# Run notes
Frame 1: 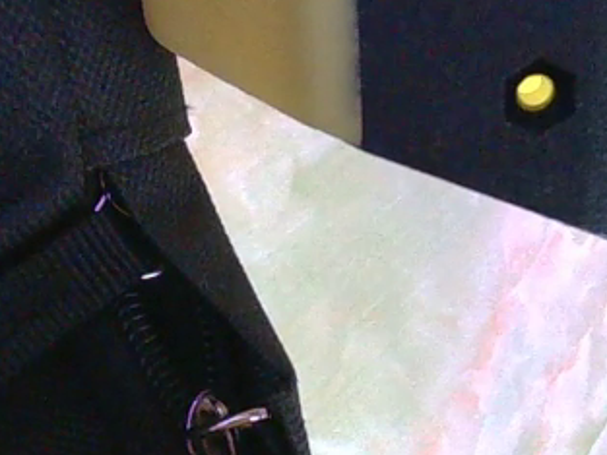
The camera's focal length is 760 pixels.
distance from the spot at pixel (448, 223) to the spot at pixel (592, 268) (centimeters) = 6
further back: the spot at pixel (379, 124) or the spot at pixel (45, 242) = spot at pixel (45, 242)
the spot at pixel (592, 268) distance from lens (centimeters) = 22
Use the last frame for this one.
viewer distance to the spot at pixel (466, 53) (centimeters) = 6
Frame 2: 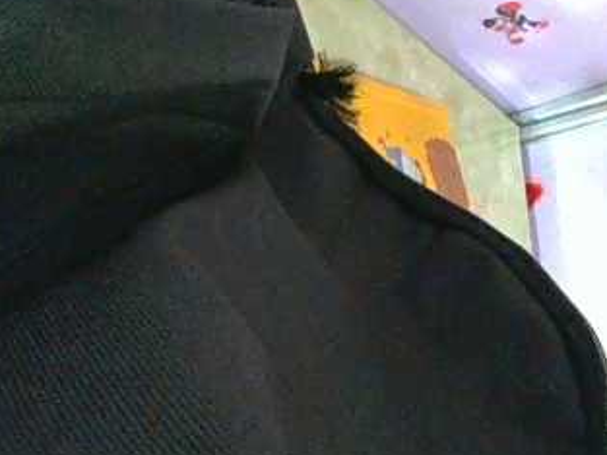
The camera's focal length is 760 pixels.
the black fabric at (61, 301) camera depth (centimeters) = 11
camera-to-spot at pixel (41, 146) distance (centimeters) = 12
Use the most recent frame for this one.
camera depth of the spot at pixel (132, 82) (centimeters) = 13
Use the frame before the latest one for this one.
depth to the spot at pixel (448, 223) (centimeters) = 18
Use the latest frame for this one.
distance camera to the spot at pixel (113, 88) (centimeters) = 13
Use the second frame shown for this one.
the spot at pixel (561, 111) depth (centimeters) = 81
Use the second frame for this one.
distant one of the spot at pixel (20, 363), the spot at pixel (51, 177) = spot at pixel (51, 177)
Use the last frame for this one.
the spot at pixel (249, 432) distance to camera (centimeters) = 9
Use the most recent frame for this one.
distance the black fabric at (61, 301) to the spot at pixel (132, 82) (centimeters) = 5
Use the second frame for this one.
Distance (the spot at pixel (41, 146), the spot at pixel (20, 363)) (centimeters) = 4
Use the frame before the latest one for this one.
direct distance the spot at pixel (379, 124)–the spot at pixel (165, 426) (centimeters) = 5
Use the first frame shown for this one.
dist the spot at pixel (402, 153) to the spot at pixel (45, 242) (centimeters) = 4
